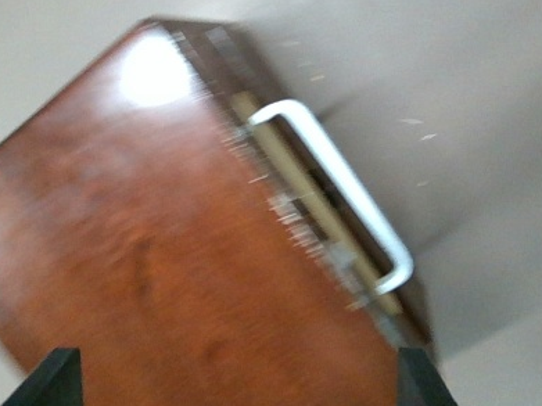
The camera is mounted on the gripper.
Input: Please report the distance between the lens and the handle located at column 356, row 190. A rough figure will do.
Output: Approximately 389 mm.
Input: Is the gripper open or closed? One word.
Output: Open
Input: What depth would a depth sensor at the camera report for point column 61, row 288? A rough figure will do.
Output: Approximately 398 mm.
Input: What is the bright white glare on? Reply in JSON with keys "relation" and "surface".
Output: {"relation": "on", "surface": "glossy reddish-brown panel"}
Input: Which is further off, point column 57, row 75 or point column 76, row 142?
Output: Point column 57, row 75.
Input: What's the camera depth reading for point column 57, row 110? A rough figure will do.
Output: Approximately 356 mm.
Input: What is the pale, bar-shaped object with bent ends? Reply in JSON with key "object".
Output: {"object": "handle"}
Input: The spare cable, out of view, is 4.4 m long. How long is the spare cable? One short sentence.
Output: The spare cable is 4.4 m long.
